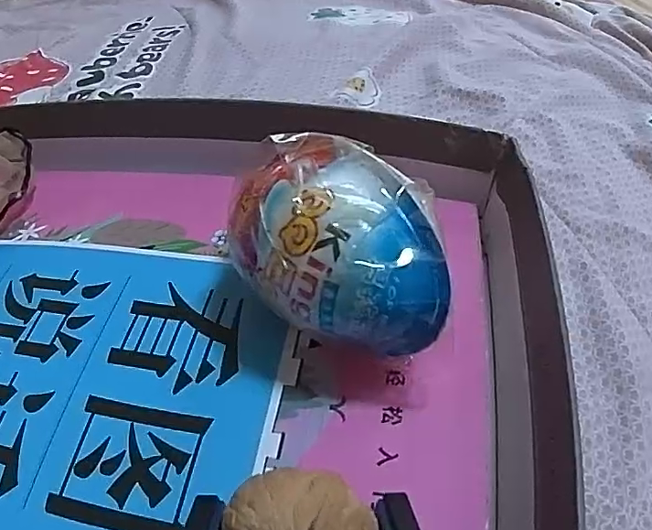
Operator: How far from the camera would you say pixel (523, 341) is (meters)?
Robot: 0.152 meters.
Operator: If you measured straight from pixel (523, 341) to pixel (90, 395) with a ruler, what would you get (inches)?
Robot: The distance is about 4.9 inches.
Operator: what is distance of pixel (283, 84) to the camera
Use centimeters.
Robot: Around 30.4 centimeters.
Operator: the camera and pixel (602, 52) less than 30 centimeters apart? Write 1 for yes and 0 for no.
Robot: 0
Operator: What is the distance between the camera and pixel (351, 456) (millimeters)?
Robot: Estimated at 136 millimeters.
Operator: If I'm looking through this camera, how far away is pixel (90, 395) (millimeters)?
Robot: Its depth is about 147 millimeters.
